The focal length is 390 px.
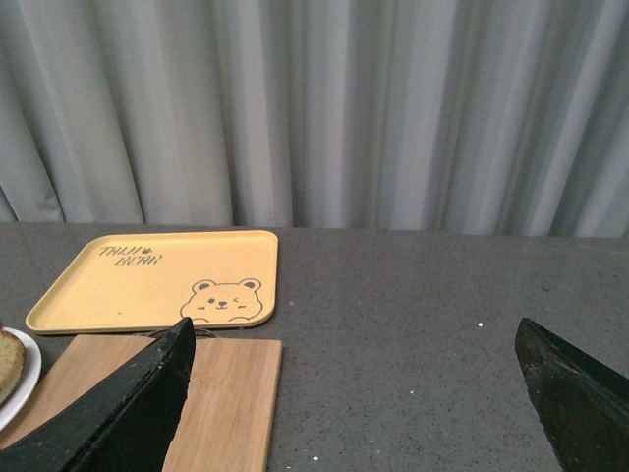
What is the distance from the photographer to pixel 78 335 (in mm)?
456

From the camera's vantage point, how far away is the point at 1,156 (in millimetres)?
648

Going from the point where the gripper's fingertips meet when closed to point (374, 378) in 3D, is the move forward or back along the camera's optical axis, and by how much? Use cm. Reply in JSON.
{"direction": "forward", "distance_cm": 31.7}

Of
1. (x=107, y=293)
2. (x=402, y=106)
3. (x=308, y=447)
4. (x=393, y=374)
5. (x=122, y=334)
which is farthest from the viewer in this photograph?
(x=402, y=106)

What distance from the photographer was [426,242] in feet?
2.200

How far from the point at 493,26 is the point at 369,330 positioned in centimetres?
47.4

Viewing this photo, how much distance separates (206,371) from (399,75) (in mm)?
507

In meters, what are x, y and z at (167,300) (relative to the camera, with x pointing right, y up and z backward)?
(-0.200, -0.081, -0.529)

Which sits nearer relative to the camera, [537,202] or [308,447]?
[308,447]

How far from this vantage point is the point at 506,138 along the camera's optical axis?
619mm

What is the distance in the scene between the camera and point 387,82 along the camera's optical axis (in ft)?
2.053

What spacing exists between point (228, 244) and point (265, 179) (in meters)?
0.128

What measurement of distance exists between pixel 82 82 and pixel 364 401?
59.0cm

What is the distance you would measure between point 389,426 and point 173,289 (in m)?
0.341

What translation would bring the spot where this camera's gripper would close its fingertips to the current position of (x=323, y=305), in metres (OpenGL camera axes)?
(0.004, -0.063, -0.421)

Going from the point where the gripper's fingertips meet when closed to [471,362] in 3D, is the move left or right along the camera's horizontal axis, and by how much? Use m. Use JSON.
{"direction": "right", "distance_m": 0.168}

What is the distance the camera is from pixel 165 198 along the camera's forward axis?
69.9cm

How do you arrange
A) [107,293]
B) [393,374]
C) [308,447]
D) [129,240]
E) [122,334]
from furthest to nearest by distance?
[129,240]
[107,293]
[122,334]
[393,374]
[308,447]

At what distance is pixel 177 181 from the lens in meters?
0.671

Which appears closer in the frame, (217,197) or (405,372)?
(405,372)

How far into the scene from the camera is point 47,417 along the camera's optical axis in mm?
367

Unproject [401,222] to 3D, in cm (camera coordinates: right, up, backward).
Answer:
(16.0, 3.3, -72.4)

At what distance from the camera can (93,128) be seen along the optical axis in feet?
2.013

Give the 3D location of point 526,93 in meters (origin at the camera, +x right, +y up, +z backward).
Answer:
(0.318, 0.221, -0.584)

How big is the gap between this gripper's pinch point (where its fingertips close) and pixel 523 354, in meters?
0.045

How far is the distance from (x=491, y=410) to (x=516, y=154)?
43.6cm
